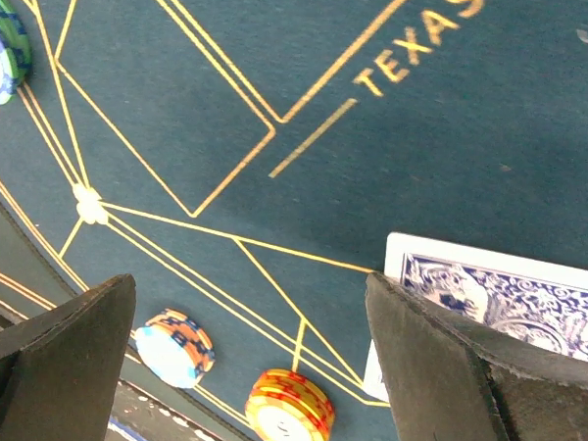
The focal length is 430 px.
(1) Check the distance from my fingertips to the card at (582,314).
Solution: 99 mm
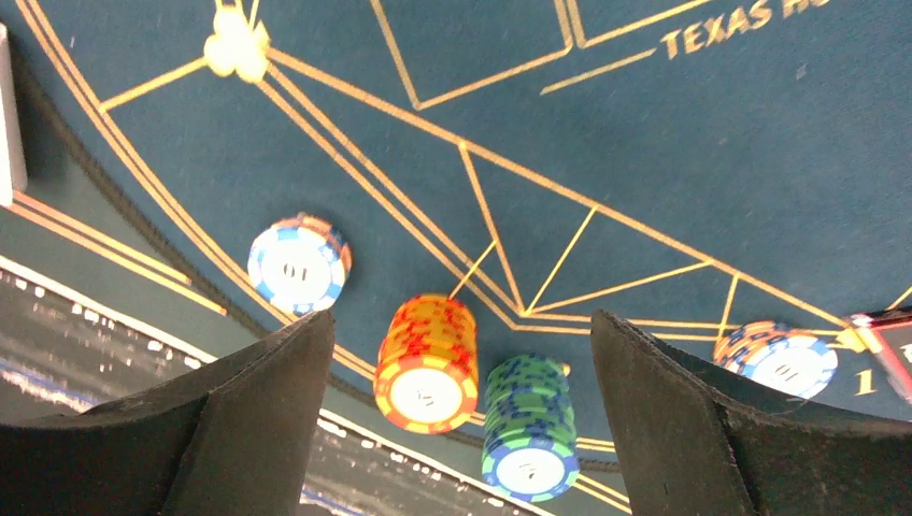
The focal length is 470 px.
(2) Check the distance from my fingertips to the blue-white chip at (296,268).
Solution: 84 mm
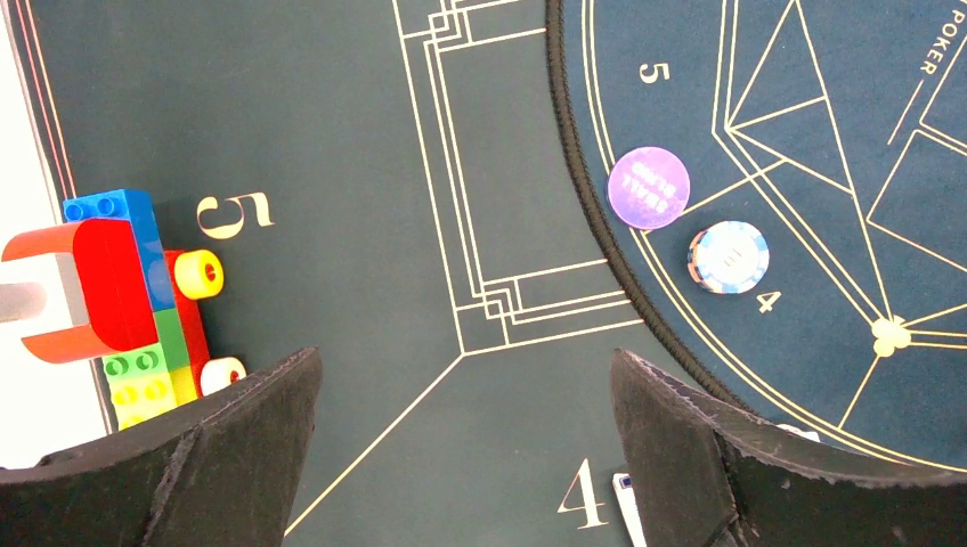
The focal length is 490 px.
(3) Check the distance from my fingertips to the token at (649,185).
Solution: 183 mm
